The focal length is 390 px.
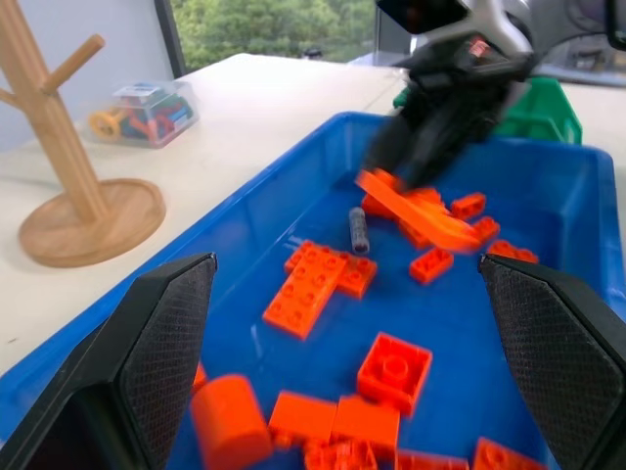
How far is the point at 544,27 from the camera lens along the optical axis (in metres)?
0.246

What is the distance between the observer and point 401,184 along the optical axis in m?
0.205

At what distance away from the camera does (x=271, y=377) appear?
222 millimetres

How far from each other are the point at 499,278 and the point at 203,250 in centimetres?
19.1

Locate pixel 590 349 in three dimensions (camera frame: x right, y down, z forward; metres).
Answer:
(0.045, 0.018, 0.062)

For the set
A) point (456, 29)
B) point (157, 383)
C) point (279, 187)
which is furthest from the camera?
point (279, 187)

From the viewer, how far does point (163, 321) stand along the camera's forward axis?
0.070 metres

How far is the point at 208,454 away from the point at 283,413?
39mm

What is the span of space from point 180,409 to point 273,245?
0.787 feet

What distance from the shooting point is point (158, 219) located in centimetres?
35.5

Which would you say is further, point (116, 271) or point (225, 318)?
point (116, 271)

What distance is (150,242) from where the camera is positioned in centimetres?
33.7

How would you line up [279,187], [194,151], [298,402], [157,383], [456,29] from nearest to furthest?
1. [157,383]
2. [298,402]
3. [456,29]
4. [279,187]
5. [194,151]

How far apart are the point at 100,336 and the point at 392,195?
0.171 m

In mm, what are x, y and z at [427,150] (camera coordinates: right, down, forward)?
(59, -47, 202)

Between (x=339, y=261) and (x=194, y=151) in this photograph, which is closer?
(x=339, y=261)

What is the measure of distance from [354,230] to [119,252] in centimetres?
19.8

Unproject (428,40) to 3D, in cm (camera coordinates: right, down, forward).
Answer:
(7.0, -12.2, 23.5)

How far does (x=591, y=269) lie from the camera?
0.698 feet

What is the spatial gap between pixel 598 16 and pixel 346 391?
0.280 meters

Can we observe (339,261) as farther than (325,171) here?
No

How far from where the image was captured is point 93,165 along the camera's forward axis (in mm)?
470

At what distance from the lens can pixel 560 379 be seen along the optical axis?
6.9cm
